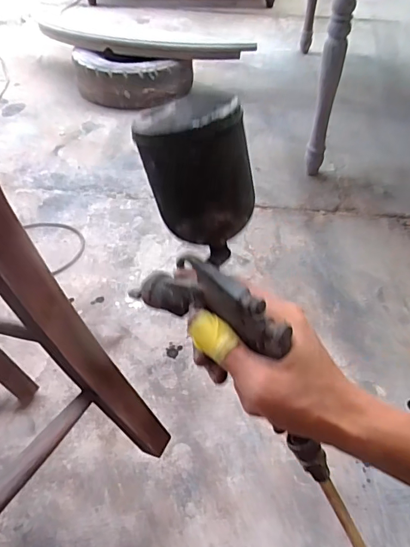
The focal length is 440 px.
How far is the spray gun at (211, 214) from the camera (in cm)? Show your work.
Opposite edges: (220, 91), (314, 478)
Physical size ~ 29.2 cm
Apparent size = sqrt((314 - 220)**2 + (478 - 91)**2) = 398 px
Distance from the camera = focal length * physical size / apparent size = 440 * 29.2 / 398 = 32.3 cm
